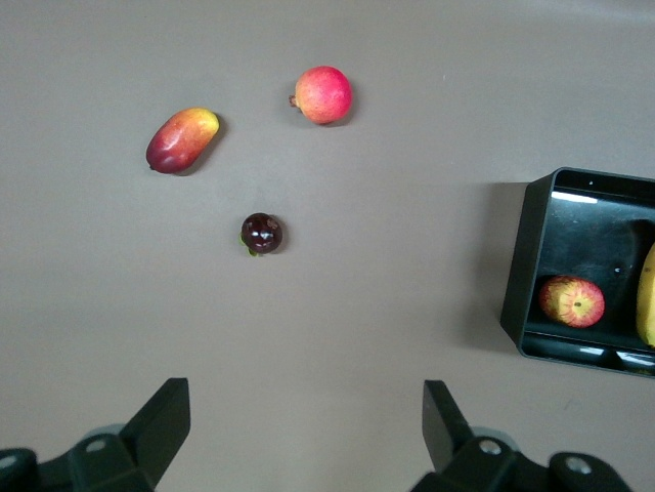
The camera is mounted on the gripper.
Report the vector from the camera to the apple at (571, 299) as three numbers in centimetres, with axes x right, y down, z forward. Answer: (32.0, 6.6, 52.3)
